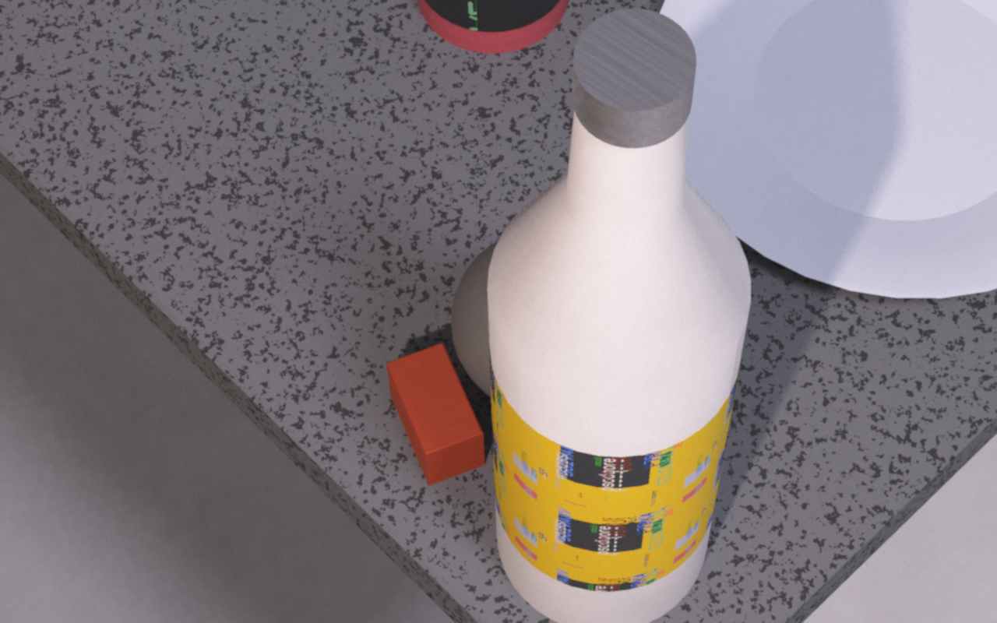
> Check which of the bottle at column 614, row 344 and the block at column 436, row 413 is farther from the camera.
the block
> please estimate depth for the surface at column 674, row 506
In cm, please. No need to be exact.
72 cm
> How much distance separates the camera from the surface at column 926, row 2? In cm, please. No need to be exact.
92 cm
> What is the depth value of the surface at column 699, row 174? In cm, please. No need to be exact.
87 cm
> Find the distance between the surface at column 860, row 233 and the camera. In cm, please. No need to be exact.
87 cm
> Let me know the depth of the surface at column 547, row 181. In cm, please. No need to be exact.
89 cm
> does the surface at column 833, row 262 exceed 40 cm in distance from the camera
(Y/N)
Y
